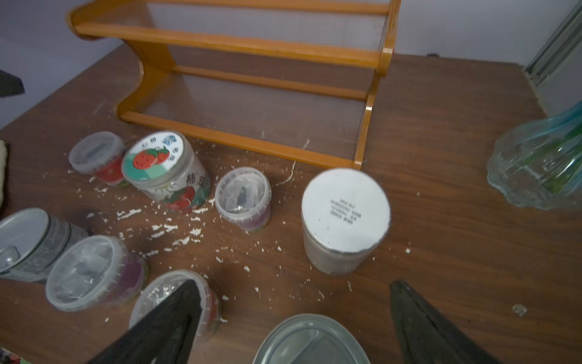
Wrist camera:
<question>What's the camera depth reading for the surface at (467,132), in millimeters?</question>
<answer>373 mm</answer>
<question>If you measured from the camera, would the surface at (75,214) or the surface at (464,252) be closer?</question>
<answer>The surface at (464,252)</answer>
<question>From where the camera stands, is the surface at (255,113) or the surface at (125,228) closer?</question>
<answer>The surface at (125,228)</answer>
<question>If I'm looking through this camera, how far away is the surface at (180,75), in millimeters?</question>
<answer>517 mm</answer>
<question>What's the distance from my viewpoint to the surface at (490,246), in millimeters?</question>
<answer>265 mm</answer>
